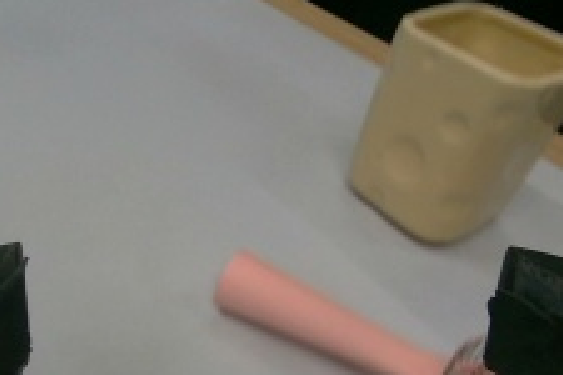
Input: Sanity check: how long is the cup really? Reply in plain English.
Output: End to end, the cup spans about 13.5 cm.
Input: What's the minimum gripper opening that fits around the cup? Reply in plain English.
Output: The estimated width of the cup is 9.6 cm.
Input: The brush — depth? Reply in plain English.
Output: The brush sits 24.2 cm from the camera.
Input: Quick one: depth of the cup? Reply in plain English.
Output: The distance from the camera to the cup comes out to 26.9 cm.
